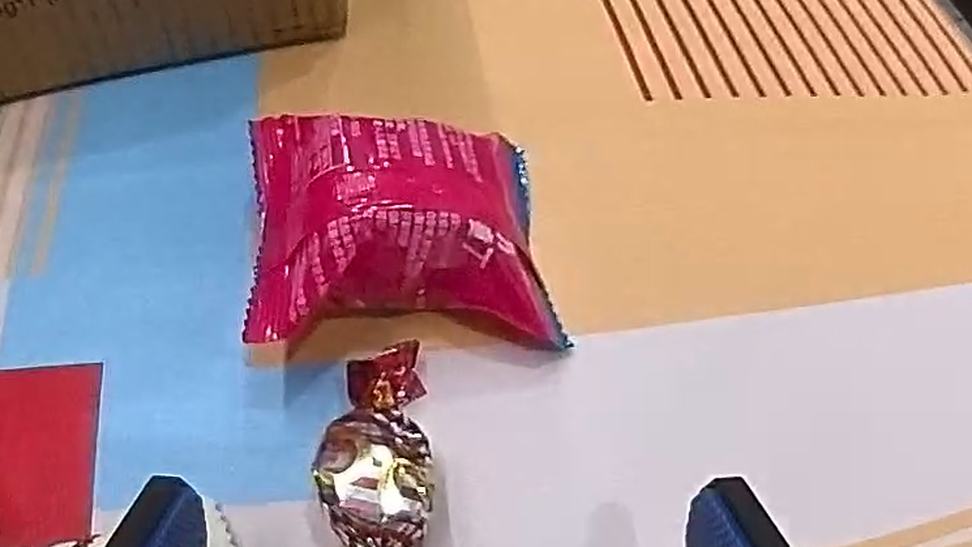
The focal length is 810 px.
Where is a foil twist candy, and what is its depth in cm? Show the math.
Location: (371, 488)
Endpoints: (319, 502), (433, 496)
Apparent size = √((433 - 319)² + (502 - 496)²) = 114 px
True size ≈ 2.1 cm
Distance from the camera = focal length × true size / apparent size = 810 × 2.1 / 114 = 14.9 cm
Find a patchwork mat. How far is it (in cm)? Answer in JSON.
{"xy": [696, 281], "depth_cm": 18.6}
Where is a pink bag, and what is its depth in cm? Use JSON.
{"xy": [395, 227], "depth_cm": 15.3}
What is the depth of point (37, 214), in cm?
19.6
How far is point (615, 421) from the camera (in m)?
0.165
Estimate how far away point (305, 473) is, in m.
0.158
